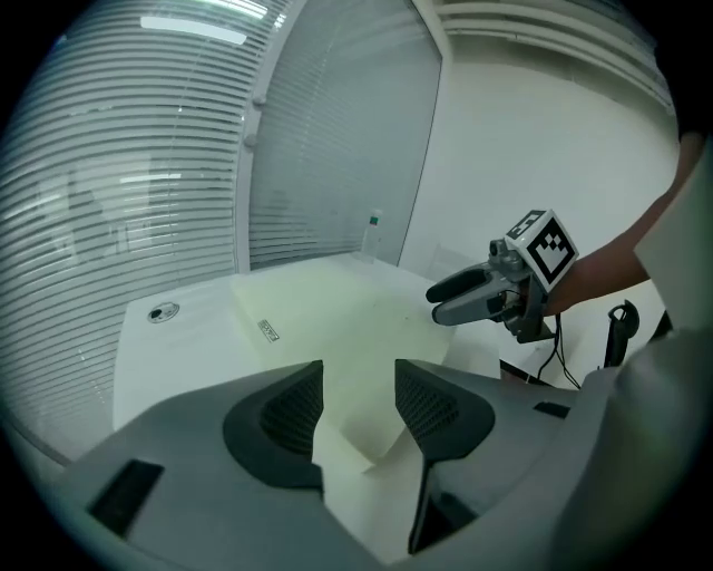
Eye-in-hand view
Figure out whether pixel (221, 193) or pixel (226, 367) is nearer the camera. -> pixel (226, 367)
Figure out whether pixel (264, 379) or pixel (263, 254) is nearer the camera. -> pixel (264, 379)
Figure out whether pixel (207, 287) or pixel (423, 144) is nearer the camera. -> pixel (207, 287)
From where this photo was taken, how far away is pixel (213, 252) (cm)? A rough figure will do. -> about 33 cm
